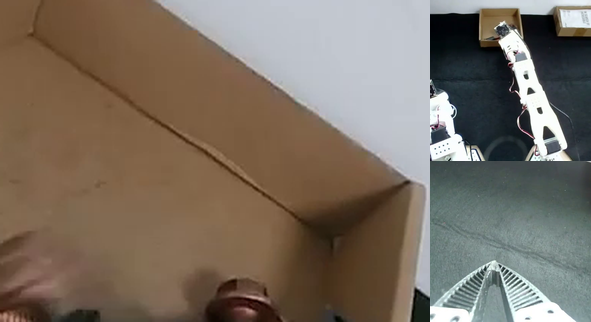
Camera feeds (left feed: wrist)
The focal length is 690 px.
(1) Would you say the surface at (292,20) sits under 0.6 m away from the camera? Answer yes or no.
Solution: Yes.
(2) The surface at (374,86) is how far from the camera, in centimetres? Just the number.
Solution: 24.8
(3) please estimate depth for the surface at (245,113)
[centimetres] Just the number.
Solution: 25.5
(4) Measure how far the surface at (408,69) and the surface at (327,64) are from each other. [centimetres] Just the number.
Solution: 2.6
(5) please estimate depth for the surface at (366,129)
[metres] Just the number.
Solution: 0.258
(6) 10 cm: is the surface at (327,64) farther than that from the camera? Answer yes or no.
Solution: Yes.
